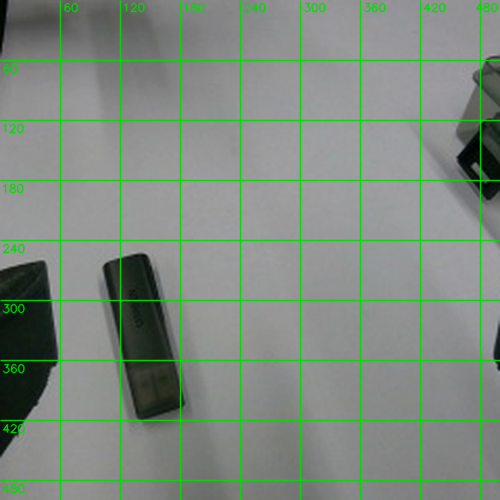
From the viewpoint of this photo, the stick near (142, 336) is 6in away.
